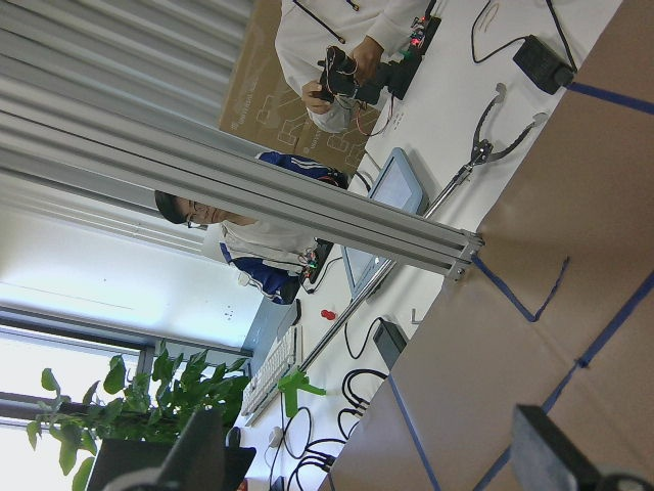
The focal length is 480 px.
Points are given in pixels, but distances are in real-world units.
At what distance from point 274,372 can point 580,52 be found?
1.088 meters

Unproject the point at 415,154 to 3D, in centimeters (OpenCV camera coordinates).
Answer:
(18.5, -19.4, 101.9)

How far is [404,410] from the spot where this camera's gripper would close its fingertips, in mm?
572

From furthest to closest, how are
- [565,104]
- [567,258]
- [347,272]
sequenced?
1. [347,272]
2. [565,104]
3. [567,258]

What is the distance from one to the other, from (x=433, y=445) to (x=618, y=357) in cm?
27.8

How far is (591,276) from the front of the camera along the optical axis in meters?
0.472

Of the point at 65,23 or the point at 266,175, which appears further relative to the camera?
the point at 65,23

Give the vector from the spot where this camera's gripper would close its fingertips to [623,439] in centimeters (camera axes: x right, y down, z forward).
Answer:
(23.9, 10.7, 24.1)

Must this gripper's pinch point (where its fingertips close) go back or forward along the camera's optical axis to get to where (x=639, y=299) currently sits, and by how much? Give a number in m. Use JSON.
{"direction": "forward", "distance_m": 0.263}

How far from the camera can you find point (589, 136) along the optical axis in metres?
0.520

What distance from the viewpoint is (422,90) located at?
1.070 m

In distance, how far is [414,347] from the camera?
709 mm

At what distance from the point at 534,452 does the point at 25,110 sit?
0.486 meters

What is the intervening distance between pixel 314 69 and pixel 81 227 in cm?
267.2

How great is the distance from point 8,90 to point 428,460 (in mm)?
622

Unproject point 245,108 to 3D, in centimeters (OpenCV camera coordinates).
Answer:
(-50.2, -82.1, 286.0)

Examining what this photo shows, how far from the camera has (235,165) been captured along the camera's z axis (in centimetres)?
50.7

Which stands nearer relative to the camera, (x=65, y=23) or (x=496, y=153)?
(x=496, y=153)

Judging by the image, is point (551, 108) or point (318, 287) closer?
point (551, 108)

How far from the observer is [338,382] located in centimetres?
106.0

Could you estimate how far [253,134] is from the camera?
2927mm

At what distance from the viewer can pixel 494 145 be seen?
788 millimetres

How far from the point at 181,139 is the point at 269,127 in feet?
8.301

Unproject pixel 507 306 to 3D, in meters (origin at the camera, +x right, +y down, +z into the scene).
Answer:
(0.211, 0.072, 0.562)

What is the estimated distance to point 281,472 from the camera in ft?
3.968

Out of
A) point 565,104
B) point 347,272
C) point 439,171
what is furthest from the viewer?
point 347,272

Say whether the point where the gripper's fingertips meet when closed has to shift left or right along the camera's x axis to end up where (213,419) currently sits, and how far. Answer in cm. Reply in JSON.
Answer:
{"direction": "left", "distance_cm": 4.5}
